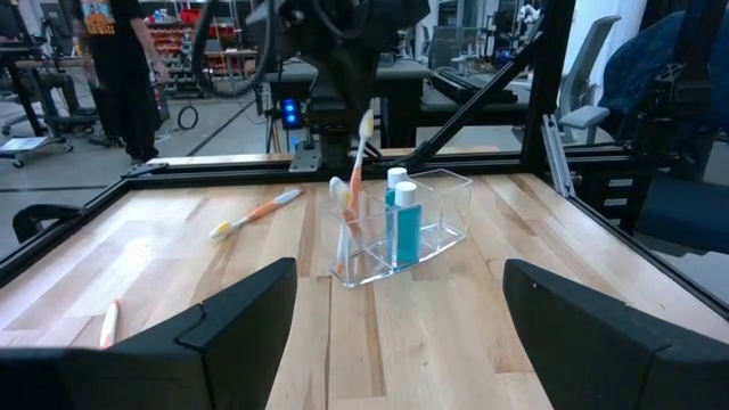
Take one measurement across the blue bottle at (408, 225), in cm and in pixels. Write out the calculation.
True size ≈ 9.7 cm
Opposite edges: (408, 181), (408, 265)
Size in pixels = 265 - 181 = 84 px
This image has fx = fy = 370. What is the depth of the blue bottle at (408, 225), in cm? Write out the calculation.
Distance = focal length · true size / size in pixels = 370 · 9.7 / 84 = 42.7 cm
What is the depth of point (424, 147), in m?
0.65
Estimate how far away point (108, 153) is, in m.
3.58
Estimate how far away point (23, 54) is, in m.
3.44
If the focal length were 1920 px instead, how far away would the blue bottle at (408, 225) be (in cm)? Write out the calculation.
Distance = focal length · true size / size in pixels = 1920 · 9.7 / 84 = 221.7 cm
